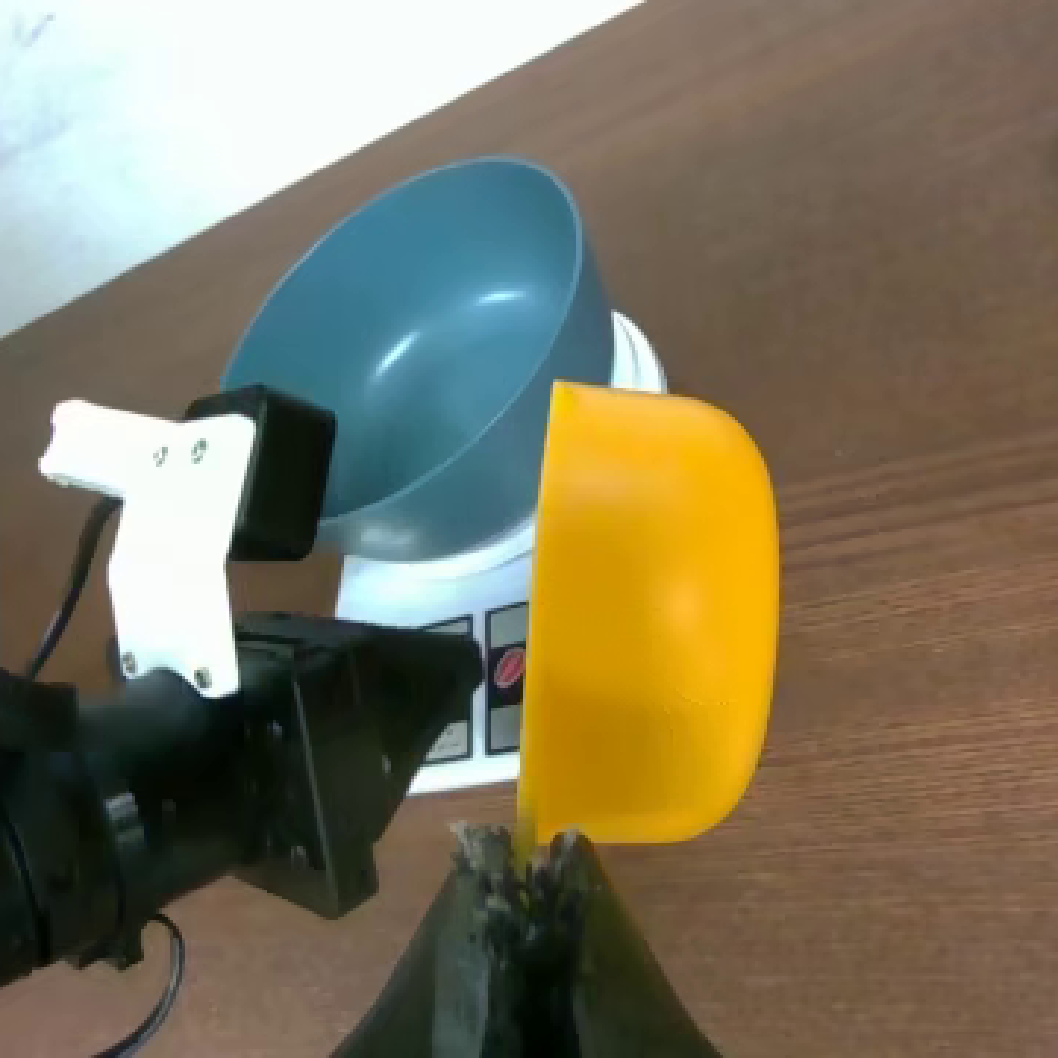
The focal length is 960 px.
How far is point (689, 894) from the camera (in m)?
0.296
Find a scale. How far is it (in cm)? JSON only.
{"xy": [462, 592], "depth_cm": 37.7}
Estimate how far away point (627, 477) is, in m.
0.106
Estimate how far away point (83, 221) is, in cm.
74.8
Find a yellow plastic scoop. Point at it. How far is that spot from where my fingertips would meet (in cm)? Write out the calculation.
Where the fingertips would meet: at (539, 877), depth: about 9.5 cm
Yellow plastic scoop: at (656, 512), depth: about 10.5 cm
Ahead = object depth - fingertip depth = 10.5 - 9.5 = 1.0 cm
Right of the fingertips: about 1.3 cm
Down from the fingertips: about -3.6 cm
Straight-line distance = sqrt(ahead^2 + right^2 + down^2) = sqrt(1.0^2 + 1.3^2 + (-3.6)^2) = 4.0 cm
